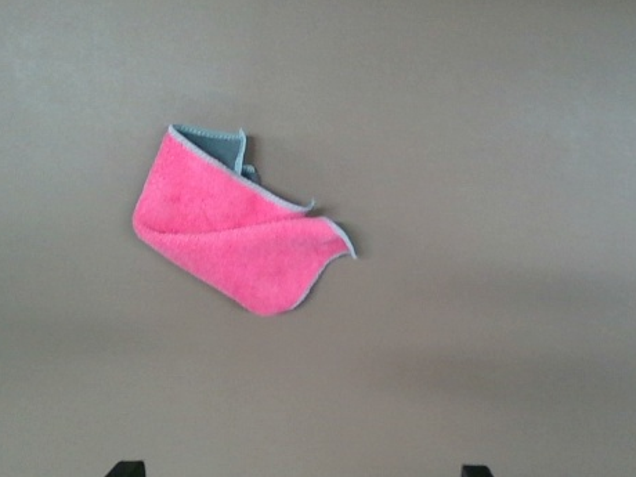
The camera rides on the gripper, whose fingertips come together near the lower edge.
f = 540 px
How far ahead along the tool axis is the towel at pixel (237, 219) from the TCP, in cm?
approximately 31.1 centimetres
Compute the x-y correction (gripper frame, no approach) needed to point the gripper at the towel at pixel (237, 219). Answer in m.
left: 0.078 metres, up: 0.078 metres
